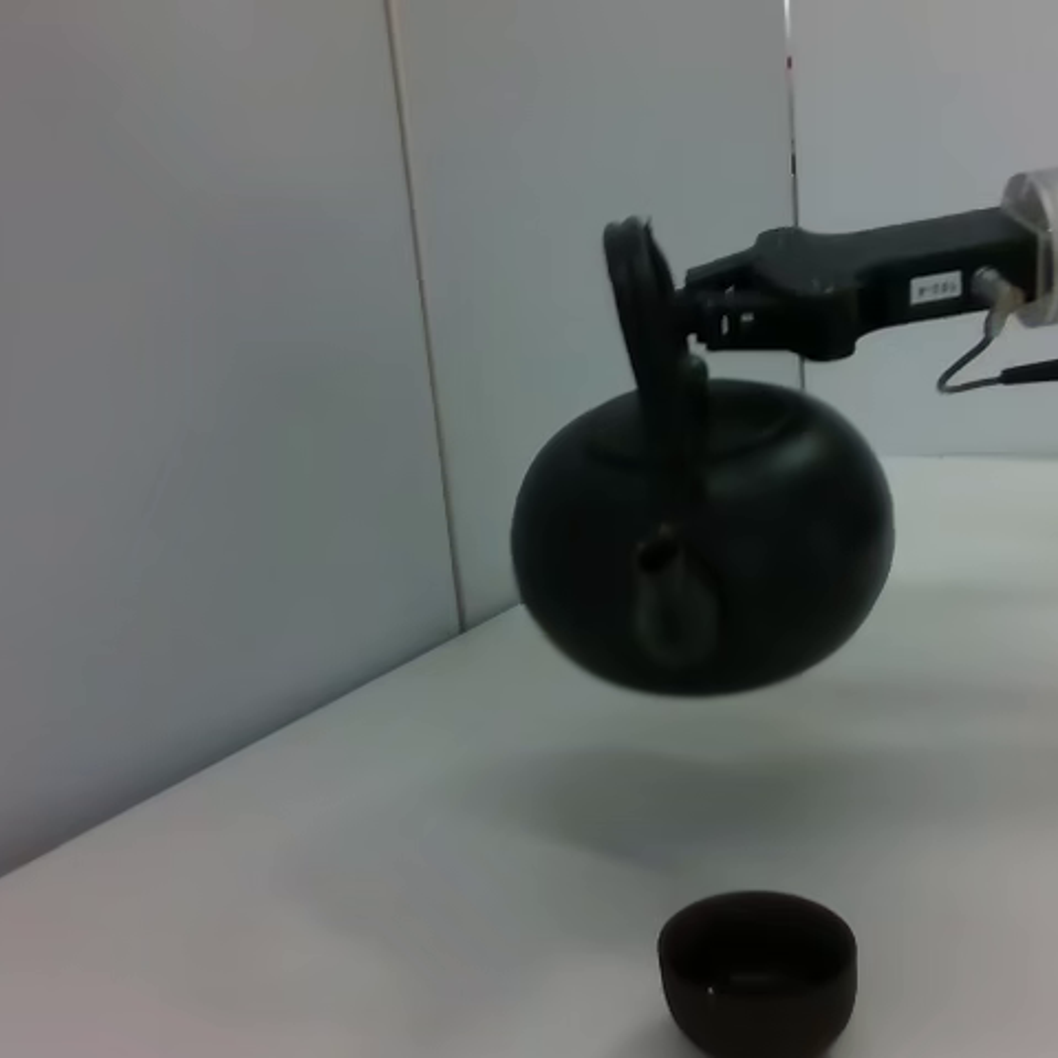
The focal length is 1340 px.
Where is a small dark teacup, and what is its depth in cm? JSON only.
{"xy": [757, 973], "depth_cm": 37.9}
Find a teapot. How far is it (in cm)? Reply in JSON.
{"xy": [710, 560], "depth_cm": 39.4}
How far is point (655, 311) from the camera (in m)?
0.385
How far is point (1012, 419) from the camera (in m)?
0.918
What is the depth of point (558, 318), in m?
0.750
